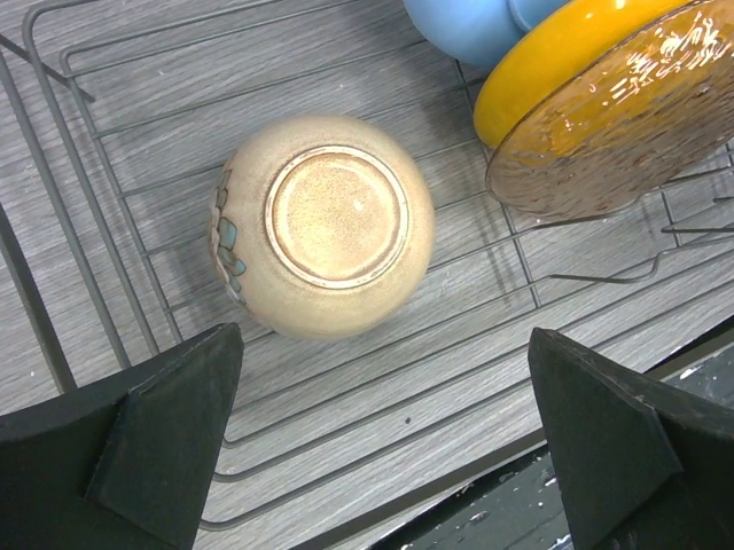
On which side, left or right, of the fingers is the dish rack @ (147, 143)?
Left.
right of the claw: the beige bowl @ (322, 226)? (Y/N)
N.
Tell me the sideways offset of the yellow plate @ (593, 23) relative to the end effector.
Right 8.2 cm.
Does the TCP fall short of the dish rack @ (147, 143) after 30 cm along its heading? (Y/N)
N.
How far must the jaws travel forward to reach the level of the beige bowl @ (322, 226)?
~6.3 cm.
